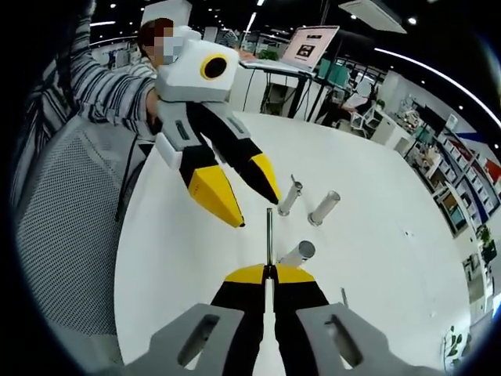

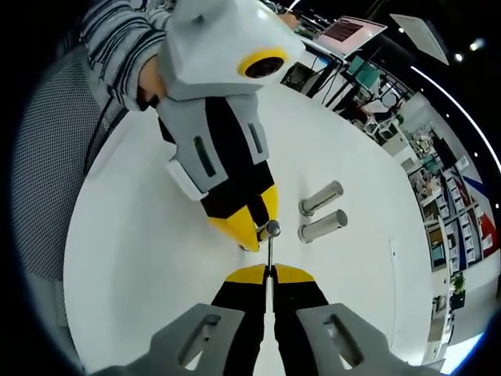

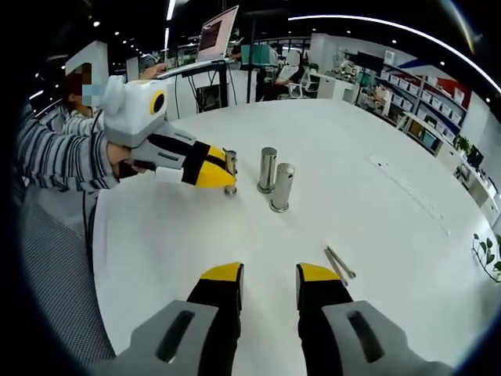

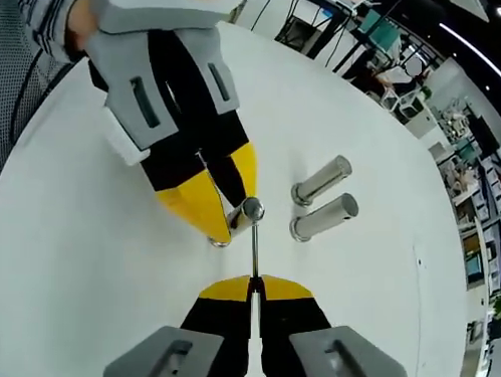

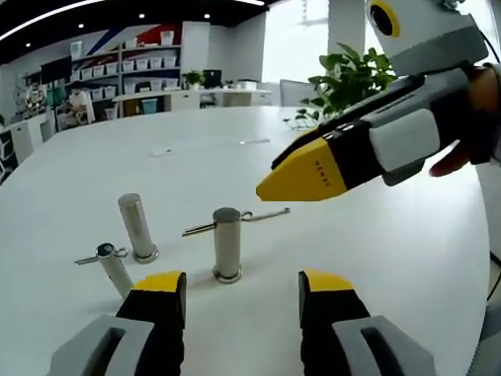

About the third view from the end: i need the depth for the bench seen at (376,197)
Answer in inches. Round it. About 10in.
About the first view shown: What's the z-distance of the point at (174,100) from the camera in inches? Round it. Its depth is about 5in.
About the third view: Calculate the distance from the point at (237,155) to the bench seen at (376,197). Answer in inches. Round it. Roughly 11in in a straight line.
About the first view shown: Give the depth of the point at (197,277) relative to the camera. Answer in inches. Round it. About 6in from the camera.
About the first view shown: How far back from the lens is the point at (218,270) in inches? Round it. 7in.
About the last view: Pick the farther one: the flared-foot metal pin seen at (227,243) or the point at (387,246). I'd go with the point at (387,246).
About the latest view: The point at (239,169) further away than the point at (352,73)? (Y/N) N
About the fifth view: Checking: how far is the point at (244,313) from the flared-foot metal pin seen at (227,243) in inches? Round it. Just about 2in.
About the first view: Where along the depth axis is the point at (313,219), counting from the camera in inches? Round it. About 10in.
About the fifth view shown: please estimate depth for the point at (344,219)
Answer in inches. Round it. Roughly 10in.
